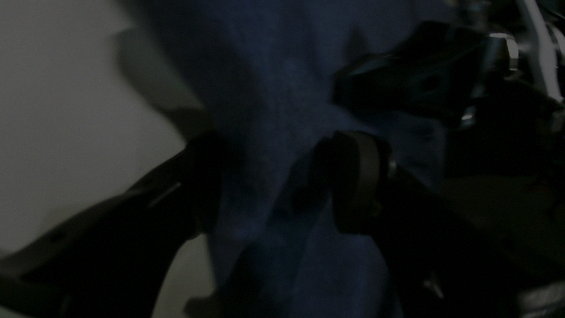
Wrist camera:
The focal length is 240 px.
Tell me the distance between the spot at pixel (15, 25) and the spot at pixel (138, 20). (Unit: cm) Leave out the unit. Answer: 3.7
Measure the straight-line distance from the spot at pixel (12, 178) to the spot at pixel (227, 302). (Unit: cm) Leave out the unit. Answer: 8.9
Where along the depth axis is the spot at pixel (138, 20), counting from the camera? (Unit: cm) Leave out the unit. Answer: 9.6
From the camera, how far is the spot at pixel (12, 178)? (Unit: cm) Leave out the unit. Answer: 6.9
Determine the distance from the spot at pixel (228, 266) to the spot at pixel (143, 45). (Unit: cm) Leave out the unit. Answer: 10.0
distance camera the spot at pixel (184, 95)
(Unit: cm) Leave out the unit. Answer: 9.9
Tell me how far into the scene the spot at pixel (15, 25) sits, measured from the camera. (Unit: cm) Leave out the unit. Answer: 7.2
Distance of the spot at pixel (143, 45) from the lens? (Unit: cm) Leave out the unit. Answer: 9.7
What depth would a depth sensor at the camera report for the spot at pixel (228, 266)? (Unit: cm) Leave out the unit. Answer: 10.7
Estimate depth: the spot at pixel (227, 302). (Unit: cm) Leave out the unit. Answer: 10.8
